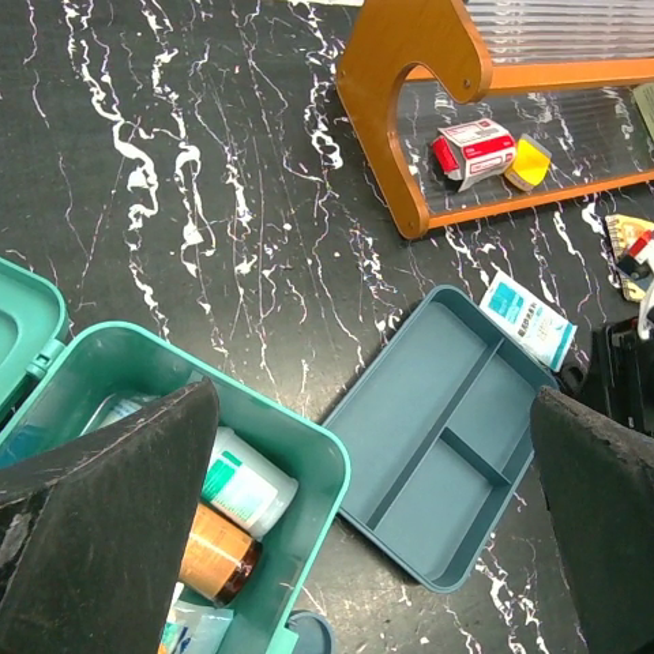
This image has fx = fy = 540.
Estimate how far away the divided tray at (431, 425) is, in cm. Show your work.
True span ≈ 15.5 cm
Edges: (364, 374), (511, 494)
Apparent span = √((511 - 364)² + (494 - 374)²) = 190 px
Depth = focal length × true span / apparent span = 540 × 15.5 / 190 = 44.1 cm
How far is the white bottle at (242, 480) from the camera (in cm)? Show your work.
True span ≈ 4.2 cm
Edges: (219, 510), (262, 456)
Apparent span = √((262 - 219)² + (510 - 456)²) = 69 px
Depth = focal length × true span / apparent span = 540 × 4.2 / 69 = 32.9 cm
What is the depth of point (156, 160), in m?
0.44
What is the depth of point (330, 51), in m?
0.55
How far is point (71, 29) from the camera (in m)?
0.45
